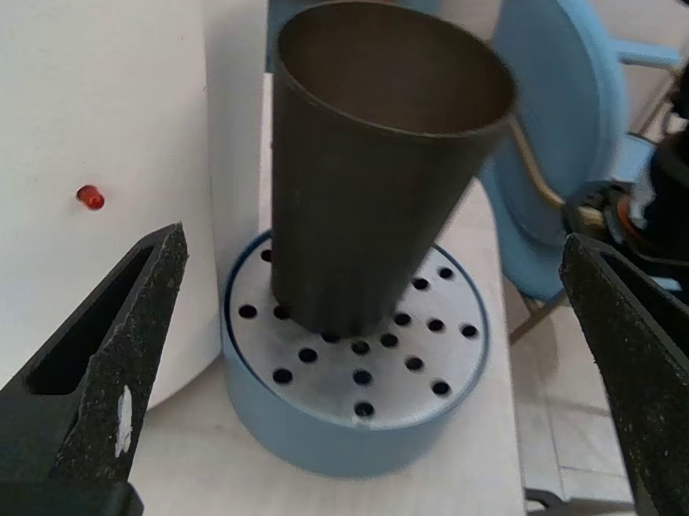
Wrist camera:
Depth of the cup seen at (366, 178) from the viewer?
A: 16.0 cm B: 29.7 cm
Answer: A
How far from the camera would you say pixel (344, 242) is?
A: 26.6 cm B: 18.5 cm C: 12.8 cm D: 8.9 cm
Answer: B
Pixel (10, 411) vs pixel (401, 274), which is nearer the lens?
A: pixel (10, 411) B: pixel (401, 274)
Answer: A
What depth would a depth sensor at the camera report for pixel (59, 472)?
A: 12.3 cm B: 6.6 cm
Answer: B
Is pixel (636, 371) more in the foreground than pixel (432, 433)?
A: Yes B: No
Answer: A
Give me the direct distance from pixel (636, 371) to the cup seen at (366, 178).
A: 9.3 cm B: 4.4 cm
Answer: A
How far is pixel (344, 242) from pixel (10, 411)?
A: 6.0 cm B: 12.6 cm C: 26.4 cm D: 55.4 cm
Answer: B
Between pixel (59, 472) and pixel (432, 433), how far is it?
A: 10.2 cm B: 57.8 cm C: 18.2 cm D: 32.4 cm
Answer: C
